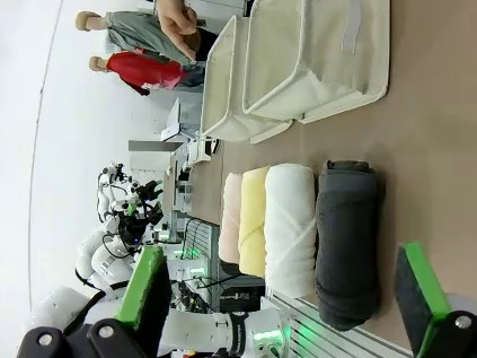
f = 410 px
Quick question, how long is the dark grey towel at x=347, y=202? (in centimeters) Looks like 21.0 centimeters.
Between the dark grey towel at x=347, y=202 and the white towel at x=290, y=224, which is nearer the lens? The dark grey towel is nearer.
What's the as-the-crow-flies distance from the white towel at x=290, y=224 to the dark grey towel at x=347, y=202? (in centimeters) 17.7 centimeters or so.
